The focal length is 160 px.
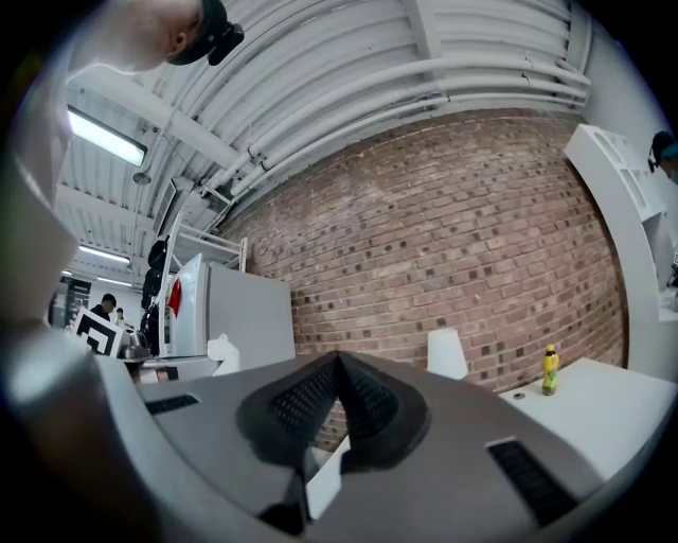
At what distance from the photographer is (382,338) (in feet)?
2.44

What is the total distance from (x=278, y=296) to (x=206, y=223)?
5.941 feet

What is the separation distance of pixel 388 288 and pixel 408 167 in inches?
30.96

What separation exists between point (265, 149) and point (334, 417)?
78.39 inches

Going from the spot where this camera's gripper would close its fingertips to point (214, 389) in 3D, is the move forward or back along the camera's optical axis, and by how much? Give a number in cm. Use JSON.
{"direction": "back", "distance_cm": 6.1}

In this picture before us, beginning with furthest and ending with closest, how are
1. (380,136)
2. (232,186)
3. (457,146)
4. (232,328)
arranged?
(232,186)
(380,136)
(457,146)
(232,328)

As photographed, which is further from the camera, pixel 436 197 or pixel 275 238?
pixel 275 238

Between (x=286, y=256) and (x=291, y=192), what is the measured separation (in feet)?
1.97

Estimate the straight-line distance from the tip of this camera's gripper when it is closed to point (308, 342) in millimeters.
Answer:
908

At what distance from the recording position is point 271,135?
35.46 inches

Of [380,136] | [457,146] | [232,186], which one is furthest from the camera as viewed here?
[232,186]

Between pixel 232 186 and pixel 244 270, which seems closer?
pixel 244 270

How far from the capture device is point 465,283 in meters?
0.63

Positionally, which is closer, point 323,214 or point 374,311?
point 374,311

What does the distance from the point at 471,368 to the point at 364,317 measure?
581 mm

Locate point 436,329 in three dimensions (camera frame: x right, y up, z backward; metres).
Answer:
(0.436, -0.266, -0.649)

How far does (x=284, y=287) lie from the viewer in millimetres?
920

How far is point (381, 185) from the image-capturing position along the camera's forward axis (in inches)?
36.10

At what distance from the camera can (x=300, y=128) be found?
994 mm

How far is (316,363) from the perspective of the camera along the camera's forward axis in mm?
84

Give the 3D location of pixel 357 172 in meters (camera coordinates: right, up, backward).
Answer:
(0.105, 0.709, -1.020)

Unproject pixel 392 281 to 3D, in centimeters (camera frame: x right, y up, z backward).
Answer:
(25.2, -4.9, -78.2)

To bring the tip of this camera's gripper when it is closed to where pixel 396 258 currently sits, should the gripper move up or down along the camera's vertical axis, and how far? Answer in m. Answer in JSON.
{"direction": "up", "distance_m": 0.124}

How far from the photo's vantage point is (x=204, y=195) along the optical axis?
1.29m

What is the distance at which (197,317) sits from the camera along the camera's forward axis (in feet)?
1.42

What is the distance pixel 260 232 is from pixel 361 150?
1.12 m

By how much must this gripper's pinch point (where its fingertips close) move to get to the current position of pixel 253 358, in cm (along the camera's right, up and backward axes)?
(-39.4, -33.9, -50.1)
